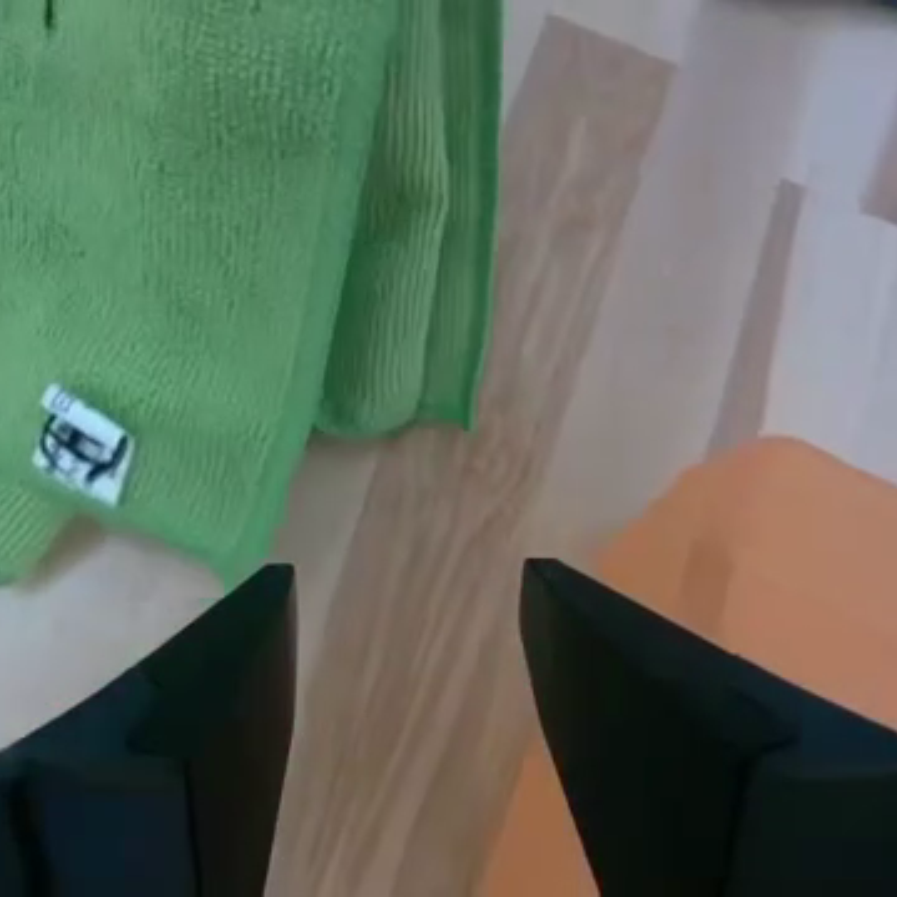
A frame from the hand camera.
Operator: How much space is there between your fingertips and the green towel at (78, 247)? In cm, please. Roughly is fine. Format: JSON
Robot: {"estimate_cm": 11}
